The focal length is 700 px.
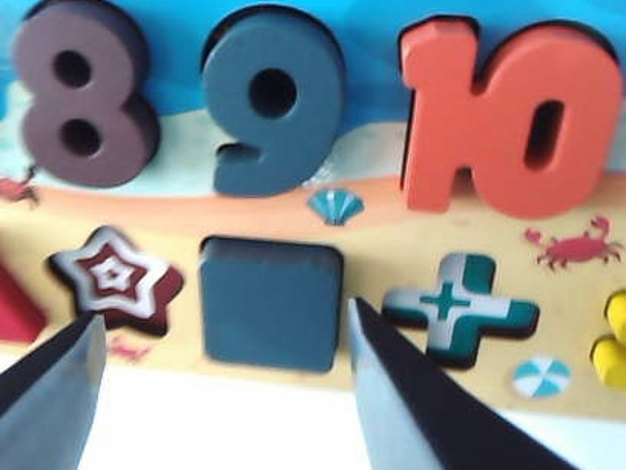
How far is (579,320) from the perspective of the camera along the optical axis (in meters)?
0.166

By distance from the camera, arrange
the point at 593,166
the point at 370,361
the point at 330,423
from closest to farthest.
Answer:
the point at 370,361 < the point at 593,166 < the point at 330,423

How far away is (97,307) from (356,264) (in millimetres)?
71

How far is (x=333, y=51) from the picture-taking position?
130 millimetres

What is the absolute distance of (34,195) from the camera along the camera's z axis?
0.524ft

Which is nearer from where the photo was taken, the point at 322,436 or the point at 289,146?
the point at 289,146

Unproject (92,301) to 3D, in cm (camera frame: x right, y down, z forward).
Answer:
(-5.8, 1.8, 18.1)

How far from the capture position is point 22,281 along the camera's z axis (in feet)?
0.568

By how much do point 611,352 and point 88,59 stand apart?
0.131m

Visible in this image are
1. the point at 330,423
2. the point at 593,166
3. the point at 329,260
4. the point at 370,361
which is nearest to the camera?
the point at 370,361

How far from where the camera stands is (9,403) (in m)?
0.100

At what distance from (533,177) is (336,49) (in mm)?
46

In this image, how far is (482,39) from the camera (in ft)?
0.431

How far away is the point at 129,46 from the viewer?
0.431 ft

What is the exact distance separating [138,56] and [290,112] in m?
0.032

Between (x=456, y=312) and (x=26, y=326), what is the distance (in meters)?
0.107

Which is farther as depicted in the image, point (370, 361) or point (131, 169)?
point (131, 169)

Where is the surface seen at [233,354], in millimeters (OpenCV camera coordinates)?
(-19, 29, 172)

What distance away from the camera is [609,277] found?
0.159 m

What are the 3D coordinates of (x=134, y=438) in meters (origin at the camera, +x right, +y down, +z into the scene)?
(-0.051, 0.058, 0.199)

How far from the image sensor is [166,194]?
0.156 meters

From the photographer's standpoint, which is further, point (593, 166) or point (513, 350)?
point (513, 350)

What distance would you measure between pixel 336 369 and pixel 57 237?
7.7 centimetres
